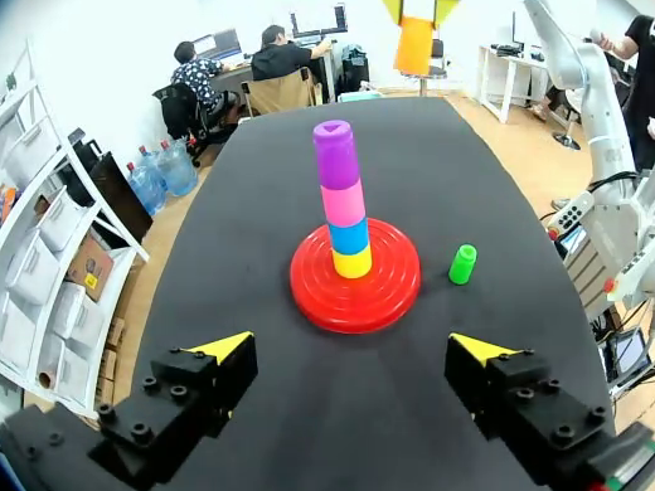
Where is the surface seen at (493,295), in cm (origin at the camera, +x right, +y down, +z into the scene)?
(21.5, 6.7, 29.4)

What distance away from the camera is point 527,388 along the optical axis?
50 mm

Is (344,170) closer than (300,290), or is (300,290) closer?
(344,170)

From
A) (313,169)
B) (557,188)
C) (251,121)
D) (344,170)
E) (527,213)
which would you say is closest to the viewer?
(344,170)

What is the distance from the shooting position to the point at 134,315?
1.206 m

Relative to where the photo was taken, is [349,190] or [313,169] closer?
[349,190]

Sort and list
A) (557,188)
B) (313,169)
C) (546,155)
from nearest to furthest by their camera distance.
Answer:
(313,169) < (557,188) < (546,155)

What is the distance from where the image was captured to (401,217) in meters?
0.410

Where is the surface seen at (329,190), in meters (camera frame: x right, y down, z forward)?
(0.001, -0.049, 0.236)

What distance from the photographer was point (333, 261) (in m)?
0.348

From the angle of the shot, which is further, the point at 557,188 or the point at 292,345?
the point at 557,188

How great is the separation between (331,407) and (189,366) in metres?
0.233

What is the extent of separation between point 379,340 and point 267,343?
13.7 cm

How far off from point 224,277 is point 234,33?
3.062 m

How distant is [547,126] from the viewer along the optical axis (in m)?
1.830

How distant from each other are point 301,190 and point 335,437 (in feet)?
1.347

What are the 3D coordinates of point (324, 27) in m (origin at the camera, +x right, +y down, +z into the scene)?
(-0.095, -2.345, 2.144)

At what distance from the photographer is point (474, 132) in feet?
1.866

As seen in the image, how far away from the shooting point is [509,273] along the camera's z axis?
308mm

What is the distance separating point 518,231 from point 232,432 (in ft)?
1.637

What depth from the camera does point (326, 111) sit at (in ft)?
2.461

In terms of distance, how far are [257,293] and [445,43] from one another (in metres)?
3.140

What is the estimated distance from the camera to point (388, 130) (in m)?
0.609
